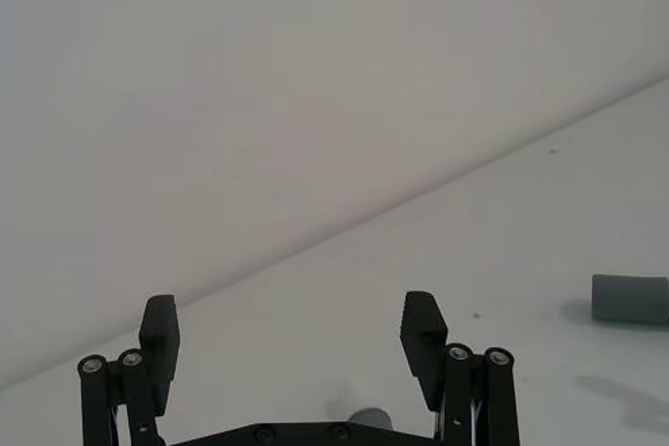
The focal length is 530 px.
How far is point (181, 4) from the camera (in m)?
0.377
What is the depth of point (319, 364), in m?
0.378
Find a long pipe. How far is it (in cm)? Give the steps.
Location: (668, 302)
Edges: (647, 325), (650, 278)
Apparent size = √((650 - 647)² + (325 - 278)²) = 47 px
Real size ≈ 2.9 cm
Distance = focal length · real size / apparent size = 530 · 2.9 / 47 = 32.7 cm
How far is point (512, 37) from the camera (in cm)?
52.7
